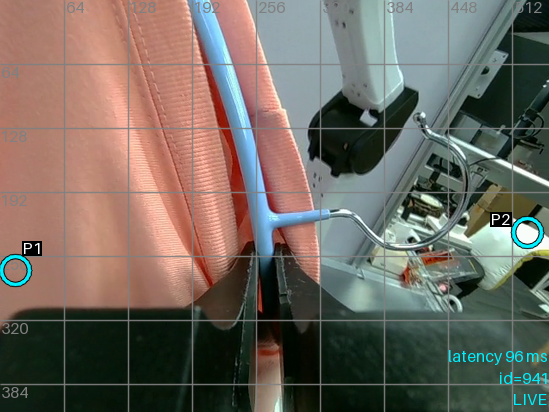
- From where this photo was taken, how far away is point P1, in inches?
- 5.4 in
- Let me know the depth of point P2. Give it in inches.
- 70.2 in
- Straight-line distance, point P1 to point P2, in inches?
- 86.9 in
